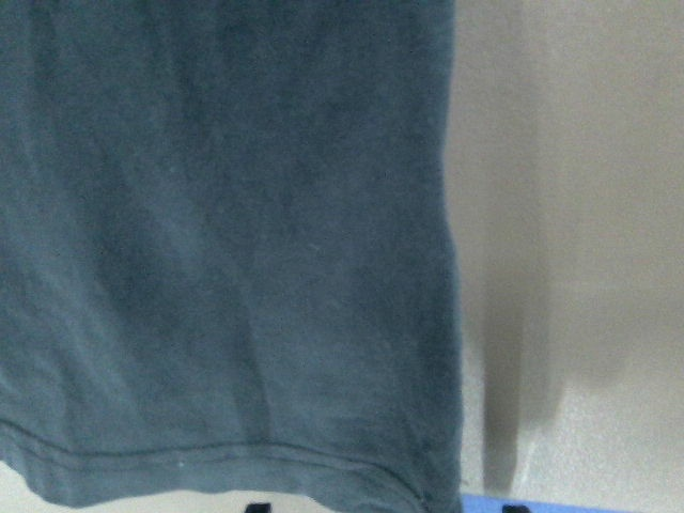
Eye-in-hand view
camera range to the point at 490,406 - 0.142 m
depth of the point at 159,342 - 0.151 m
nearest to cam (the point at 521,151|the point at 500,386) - the point at 521,151
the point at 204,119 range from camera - 0.123 m
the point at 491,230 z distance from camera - 0.122 m
